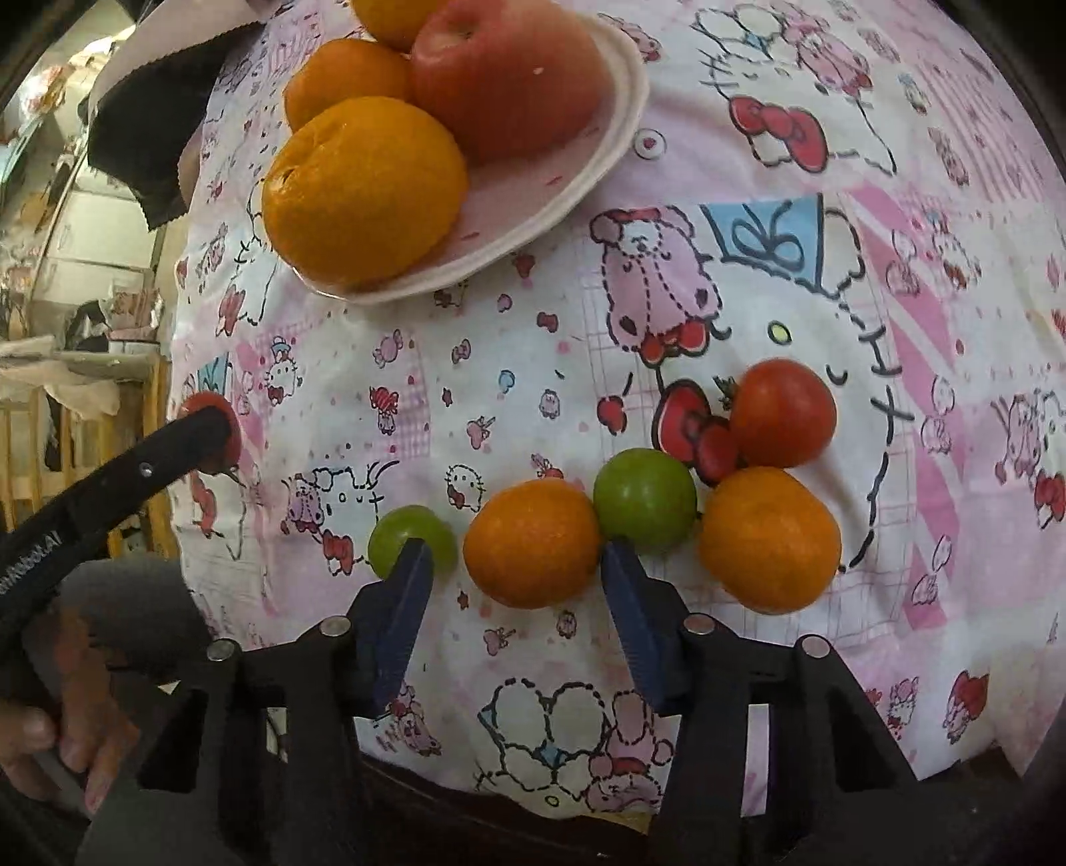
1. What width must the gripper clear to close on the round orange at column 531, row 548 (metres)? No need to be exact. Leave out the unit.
0.04
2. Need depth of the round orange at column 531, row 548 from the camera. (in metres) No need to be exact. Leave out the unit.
0.11
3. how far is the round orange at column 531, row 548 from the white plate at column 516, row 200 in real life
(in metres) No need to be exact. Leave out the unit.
0.14
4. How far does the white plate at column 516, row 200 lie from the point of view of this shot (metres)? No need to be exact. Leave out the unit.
0.15
